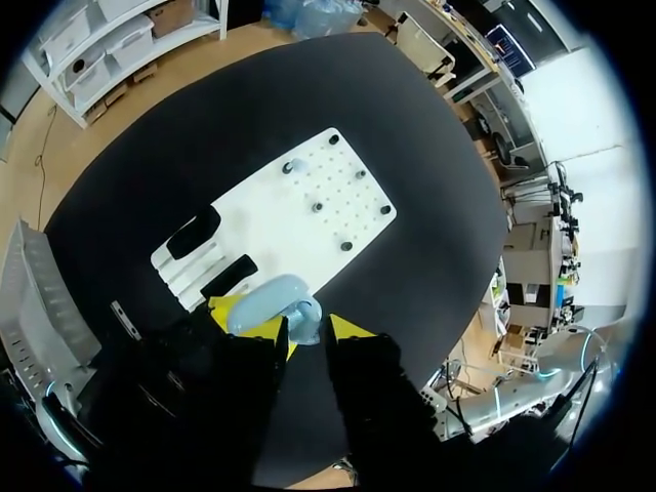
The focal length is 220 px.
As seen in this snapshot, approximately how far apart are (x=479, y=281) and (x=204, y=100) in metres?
0.62

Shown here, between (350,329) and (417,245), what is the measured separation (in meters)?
0.27

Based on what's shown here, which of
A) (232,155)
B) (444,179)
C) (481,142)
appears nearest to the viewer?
(232,155)

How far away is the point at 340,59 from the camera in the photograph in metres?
0.30

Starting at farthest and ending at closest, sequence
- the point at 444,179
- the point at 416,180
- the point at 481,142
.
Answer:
the point at 481,142 → the point at 444,179 → the point at 416,180

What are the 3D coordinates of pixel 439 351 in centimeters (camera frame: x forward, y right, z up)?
(33.3, 24.4, -22.0)

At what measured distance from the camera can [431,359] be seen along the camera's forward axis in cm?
32.5

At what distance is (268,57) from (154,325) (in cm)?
43.1

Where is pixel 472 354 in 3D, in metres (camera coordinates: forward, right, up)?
(1.469, 1.527, -1.119)

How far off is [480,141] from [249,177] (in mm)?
2764

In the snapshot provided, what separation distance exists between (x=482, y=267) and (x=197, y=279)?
542 mm

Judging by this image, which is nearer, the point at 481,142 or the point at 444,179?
the point at 444,179

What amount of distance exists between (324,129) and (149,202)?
0.26m

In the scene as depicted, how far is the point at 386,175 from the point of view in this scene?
0.31 m

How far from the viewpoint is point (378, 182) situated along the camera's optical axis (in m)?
0.30

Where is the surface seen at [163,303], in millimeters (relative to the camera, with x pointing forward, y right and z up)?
(205, -181, -78)

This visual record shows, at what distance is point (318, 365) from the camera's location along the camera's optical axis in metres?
0.26

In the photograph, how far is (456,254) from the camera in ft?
1.16

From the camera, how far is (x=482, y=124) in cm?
141.6

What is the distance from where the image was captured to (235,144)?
0.24m

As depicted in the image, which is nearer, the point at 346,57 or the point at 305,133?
the point at 305,133

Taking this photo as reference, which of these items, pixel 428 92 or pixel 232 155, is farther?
pixel 428 92

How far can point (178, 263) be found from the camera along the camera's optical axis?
21.0 centimetres
